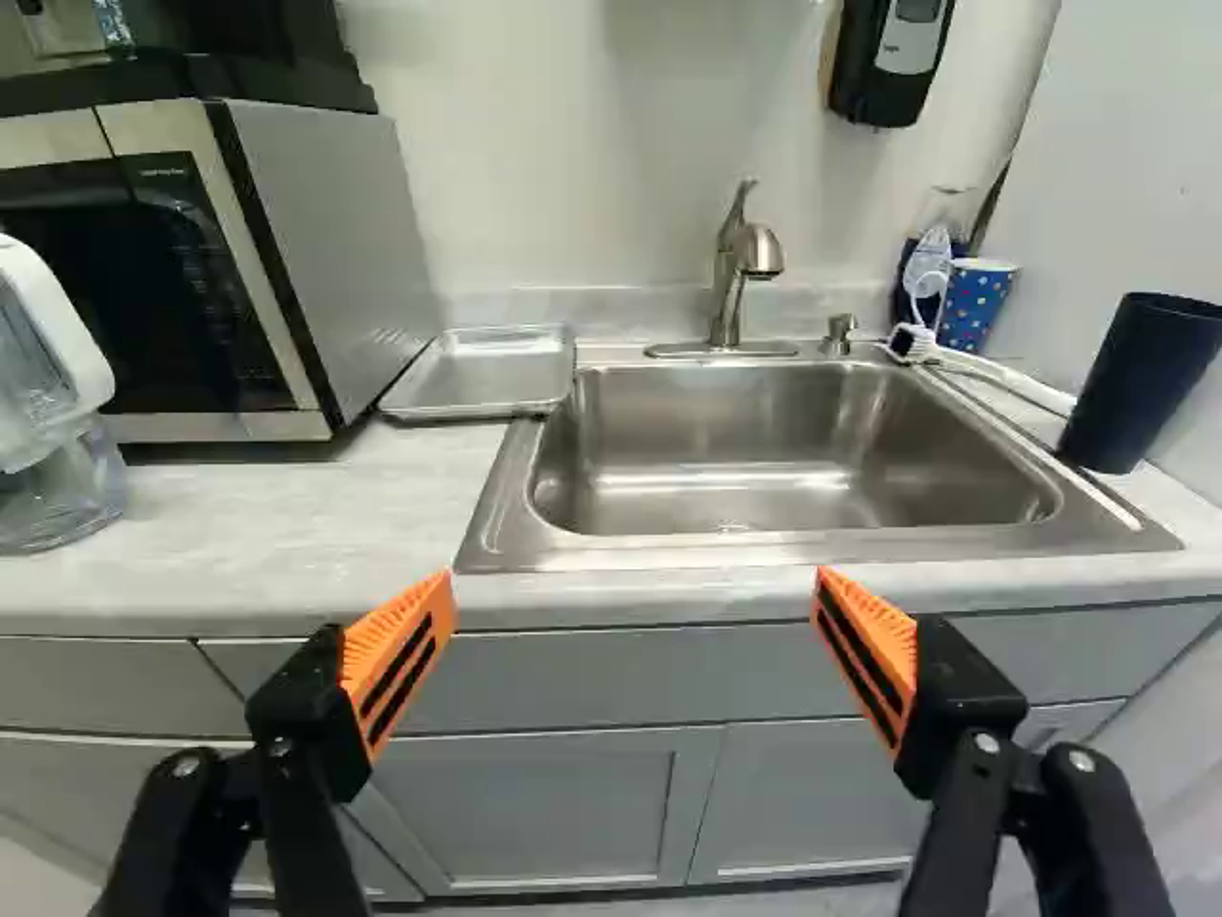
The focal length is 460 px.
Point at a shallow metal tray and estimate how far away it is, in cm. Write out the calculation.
Location: (484, 373)
Opposite edges: (400, 377), (573, 368)
Size in pixels = sqrt((573 - 400)**2 + (377 - 368)**2) = 173 px
Real size ~ 23.9 cm
Depth = focal length * real size / size in pixels = 460 * 23.9 / 173 = 63.5 cm
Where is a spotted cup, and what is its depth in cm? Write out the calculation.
Location: (976, 308)
Opposite edges: (945, 296), (998, 311)
Size in pixels = sqrt((998 - 945)**2 + (311 - 296)**2) = 55 px
Real size ~ 7.8 cm
Depth = focal length * real size / size in pixels = 460 * 7.8 / 55 = 65.2 cm
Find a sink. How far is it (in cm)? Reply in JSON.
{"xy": [800, 447], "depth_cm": 79.9}
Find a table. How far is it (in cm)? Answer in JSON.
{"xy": [268, 514], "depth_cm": 42.6}
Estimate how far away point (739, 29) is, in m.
0.62
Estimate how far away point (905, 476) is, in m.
0.69
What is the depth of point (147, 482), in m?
0.47
